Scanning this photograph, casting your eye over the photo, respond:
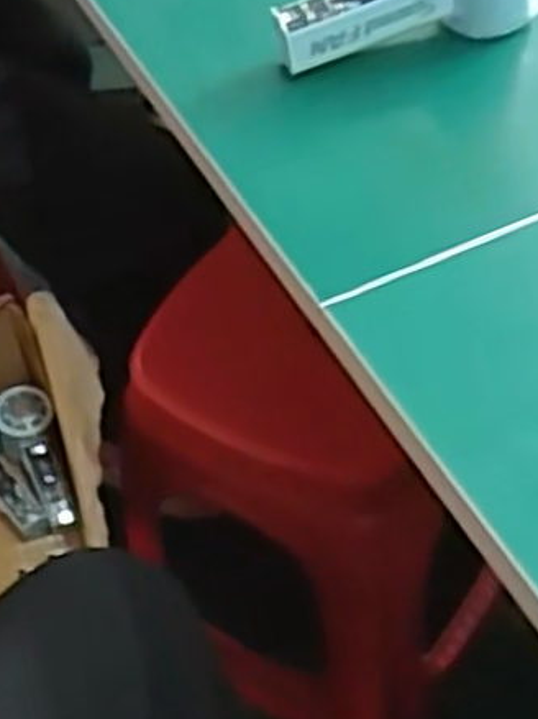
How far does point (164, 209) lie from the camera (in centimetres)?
114.6

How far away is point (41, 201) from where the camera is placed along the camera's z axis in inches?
44.33

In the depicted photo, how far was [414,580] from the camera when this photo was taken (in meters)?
0.877

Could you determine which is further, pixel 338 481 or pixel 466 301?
pixel 338 481

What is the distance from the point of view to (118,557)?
2.139ft

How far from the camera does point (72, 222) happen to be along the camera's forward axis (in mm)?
1146

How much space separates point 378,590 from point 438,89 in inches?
16.68

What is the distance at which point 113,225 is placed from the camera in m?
1.152

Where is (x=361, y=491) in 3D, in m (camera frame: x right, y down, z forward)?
(0.070, 0.101, 0.844)

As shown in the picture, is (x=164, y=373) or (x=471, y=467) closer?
(x=471, y=467)

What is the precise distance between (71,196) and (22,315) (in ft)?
0.551

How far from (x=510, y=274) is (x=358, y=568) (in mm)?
415

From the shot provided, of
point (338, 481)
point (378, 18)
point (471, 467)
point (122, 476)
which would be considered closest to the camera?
point (471, 467)

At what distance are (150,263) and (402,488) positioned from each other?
0.458 m

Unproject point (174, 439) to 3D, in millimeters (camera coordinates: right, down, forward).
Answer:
(-80, 68, 935)

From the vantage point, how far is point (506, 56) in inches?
25.62

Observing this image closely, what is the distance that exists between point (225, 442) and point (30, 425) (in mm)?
275

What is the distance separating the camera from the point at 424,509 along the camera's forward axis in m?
0.842

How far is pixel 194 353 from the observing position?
36.68 inches

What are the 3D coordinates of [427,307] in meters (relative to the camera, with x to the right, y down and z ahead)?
(0.073, -0.023, 0.526)

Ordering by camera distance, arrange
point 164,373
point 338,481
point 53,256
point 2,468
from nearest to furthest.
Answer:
point 338,481 → point 164,373 → point 2,468 → point 53,256

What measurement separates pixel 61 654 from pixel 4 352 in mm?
516
